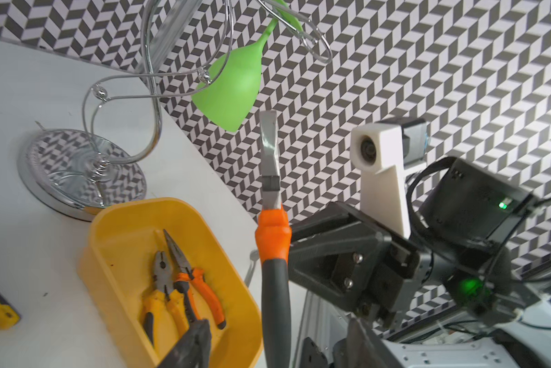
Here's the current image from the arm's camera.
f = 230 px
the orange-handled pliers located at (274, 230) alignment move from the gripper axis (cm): right 0, up 1
